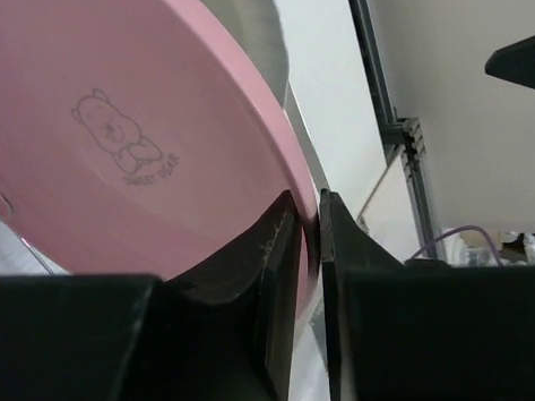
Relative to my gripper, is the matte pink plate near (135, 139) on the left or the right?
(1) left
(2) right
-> 1
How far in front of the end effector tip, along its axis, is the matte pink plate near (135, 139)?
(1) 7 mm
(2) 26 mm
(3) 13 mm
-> 2
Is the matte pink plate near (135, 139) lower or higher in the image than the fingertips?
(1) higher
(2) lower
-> 1
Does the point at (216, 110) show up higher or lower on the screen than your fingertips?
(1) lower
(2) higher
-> 2
